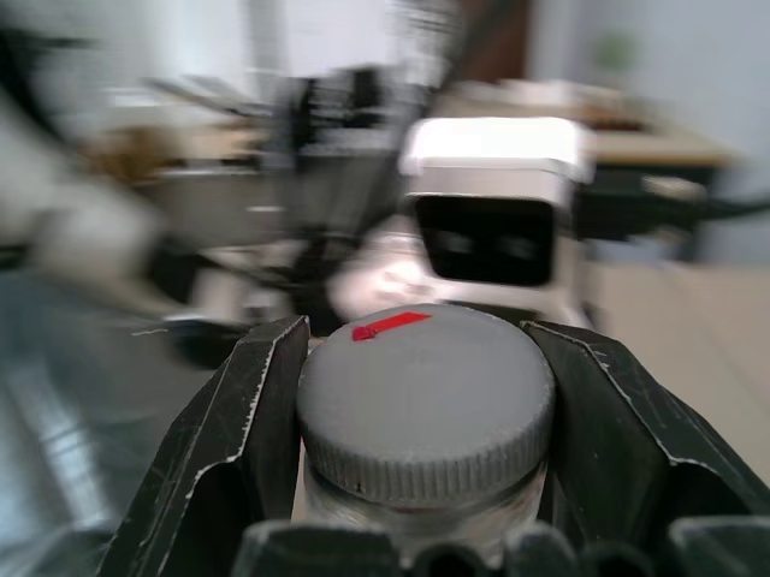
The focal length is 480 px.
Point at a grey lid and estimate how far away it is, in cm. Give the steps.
Location: (420, 402)
Edges: (298, 405), (551, 405)
Apparent size = 551 - 298 = 253 px
Real size ≈ 4.2 cm
Depth = focal length * real size / apparent size = 480 * 4.2 / 253 = 8.0 cm
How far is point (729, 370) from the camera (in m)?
0.45
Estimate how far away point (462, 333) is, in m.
0.10
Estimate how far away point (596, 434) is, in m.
0.07
